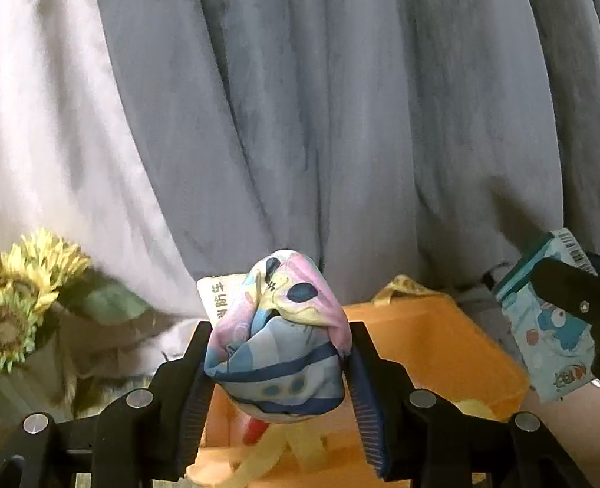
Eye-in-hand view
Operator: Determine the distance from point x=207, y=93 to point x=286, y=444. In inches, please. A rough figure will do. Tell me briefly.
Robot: 13 in or so.
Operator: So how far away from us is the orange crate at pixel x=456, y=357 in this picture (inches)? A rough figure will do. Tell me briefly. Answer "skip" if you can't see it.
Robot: The depth is 14 in.
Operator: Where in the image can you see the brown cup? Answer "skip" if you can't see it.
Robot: skip
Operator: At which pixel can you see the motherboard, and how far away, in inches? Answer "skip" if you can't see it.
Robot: skip
